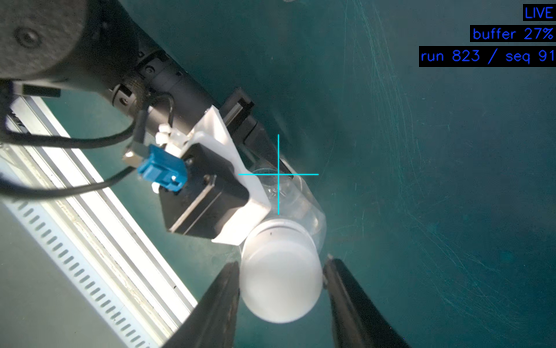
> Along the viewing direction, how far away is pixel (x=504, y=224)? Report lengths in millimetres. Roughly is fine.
268
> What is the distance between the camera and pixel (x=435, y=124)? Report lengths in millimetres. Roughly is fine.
247
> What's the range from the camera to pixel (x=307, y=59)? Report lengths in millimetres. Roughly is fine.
235
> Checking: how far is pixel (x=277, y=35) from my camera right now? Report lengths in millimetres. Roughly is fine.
231
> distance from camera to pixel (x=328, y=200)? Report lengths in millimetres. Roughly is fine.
262
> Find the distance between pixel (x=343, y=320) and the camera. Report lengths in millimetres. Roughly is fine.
79
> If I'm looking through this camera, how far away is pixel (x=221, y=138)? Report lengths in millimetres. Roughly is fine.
137
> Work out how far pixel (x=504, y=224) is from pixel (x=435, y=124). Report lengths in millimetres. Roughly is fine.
169
